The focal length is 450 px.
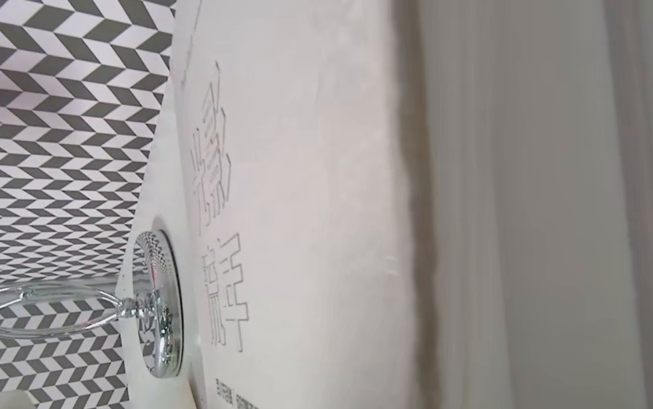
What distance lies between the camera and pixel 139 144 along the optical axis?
1.666 ft

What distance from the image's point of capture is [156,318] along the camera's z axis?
420 millimetres

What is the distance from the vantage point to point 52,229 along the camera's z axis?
642 millimetres

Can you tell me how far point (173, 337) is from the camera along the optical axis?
39.6 centimetres

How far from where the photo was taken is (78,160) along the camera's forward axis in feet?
1.67

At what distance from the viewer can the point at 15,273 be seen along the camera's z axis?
75.5cm

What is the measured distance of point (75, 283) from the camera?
0.83 m

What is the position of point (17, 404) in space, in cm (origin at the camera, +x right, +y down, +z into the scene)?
(-13.2, 7.9, 17.6)

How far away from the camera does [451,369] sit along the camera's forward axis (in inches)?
2.74

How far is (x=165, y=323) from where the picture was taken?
0.40m

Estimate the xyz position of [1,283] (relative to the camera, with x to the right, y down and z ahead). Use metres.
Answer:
(-0.587, 0.135, 0.779)

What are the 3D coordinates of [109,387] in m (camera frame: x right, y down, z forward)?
(-0.421, 0.331, 0.815)

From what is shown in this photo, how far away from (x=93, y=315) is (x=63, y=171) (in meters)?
0.42
